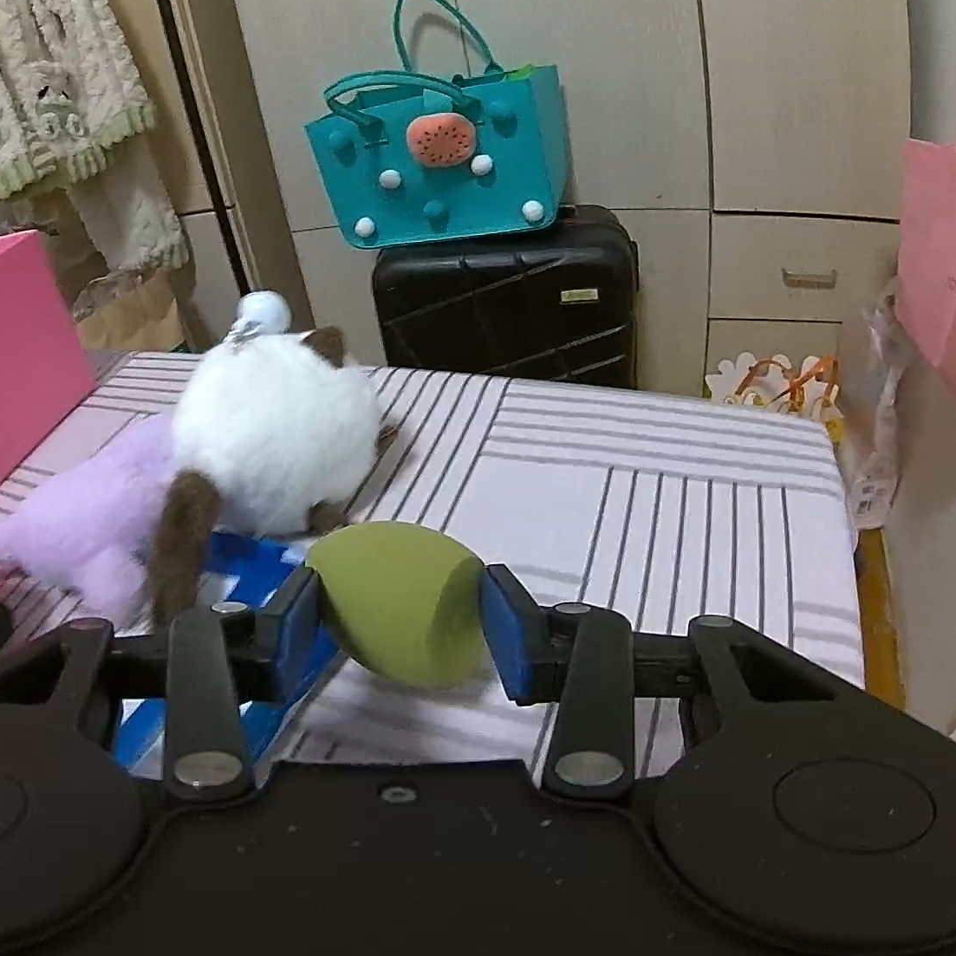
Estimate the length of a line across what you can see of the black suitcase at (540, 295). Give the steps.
Real size: about 35.4 cm
Opposite edges: (371, 292), (637, 297)
Size in pixels = sqrt((637 - 371)^2 + (297 - 292)^2) = 266 px
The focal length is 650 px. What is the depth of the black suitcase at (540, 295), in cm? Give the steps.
Distance = focal length * real size / size in pixels = 650 * 35.4 / 266 = 86.5 cm
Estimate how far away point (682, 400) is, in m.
0.274
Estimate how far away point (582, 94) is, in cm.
82.3
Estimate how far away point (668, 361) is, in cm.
104.8
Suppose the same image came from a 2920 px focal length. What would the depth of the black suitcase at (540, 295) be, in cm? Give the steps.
Distance = focal length * real size / size in pixels = 2920 * 35.4 / 266 = 388.6 cm
